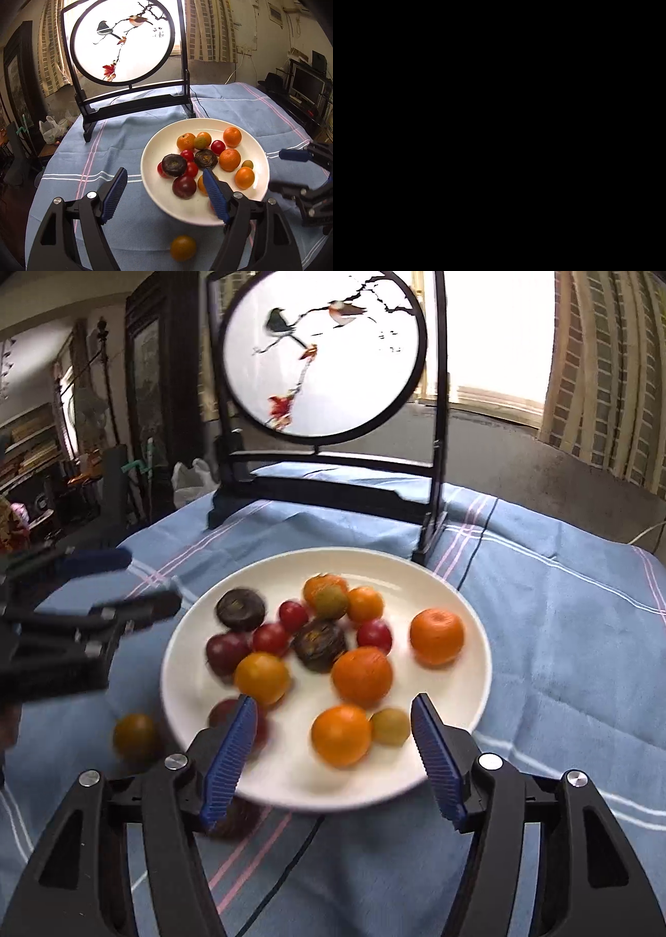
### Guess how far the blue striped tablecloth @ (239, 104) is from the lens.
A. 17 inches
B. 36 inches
A. 17 inches

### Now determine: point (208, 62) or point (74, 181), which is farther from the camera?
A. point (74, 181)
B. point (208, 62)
B. point (208, 62)

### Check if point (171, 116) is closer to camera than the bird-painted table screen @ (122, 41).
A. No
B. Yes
A. No

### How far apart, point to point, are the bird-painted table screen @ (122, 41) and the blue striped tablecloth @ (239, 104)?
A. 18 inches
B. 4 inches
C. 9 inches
A. 18 inches

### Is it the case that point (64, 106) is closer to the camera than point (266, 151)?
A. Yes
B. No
B. No

